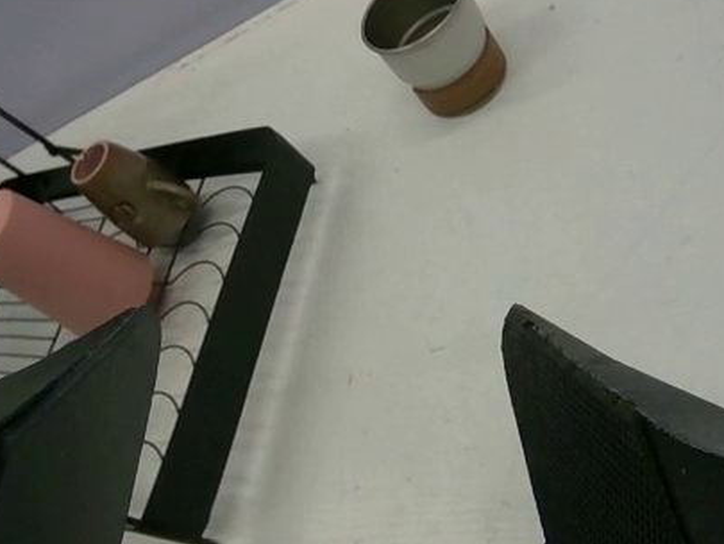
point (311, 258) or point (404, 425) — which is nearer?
point (404, 425)

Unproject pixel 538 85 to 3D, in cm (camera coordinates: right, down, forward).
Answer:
(12.0, -12.8, 47.8)

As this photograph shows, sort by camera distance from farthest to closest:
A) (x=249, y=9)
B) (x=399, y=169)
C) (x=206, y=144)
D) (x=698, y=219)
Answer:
(x=249, y=9) → (x=206, y=144) → (x=399, y=169) → (x=698, y=219)

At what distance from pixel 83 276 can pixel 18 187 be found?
277 mm

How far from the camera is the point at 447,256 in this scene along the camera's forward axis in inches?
18.00

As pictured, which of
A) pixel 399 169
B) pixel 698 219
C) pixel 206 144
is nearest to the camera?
pixel 698 219

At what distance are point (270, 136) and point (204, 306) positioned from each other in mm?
137

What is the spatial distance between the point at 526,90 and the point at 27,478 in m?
0.449

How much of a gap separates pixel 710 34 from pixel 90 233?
45.4 centimetres

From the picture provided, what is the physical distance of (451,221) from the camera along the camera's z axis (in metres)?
0.469

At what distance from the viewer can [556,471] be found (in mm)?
117

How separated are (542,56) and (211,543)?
0.391 metres

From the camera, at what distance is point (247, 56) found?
699mm

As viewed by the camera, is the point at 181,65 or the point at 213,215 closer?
the point at 213,215

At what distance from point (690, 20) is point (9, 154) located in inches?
34.80

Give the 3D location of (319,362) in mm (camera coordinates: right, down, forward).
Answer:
(-29, 60, 477)

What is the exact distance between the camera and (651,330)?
1.206ft

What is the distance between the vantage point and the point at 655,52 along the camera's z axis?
43.8cm

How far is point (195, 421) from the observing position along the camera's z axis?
1.407ft

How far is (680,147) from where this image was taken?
40.1 cm

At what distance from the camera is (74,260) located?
1.685 ft

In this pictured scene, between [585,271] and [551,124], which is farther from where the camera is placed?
[551,124]

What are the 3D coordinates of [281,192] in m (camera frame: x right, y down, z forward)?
(-0.058, -0.057, 0.499)
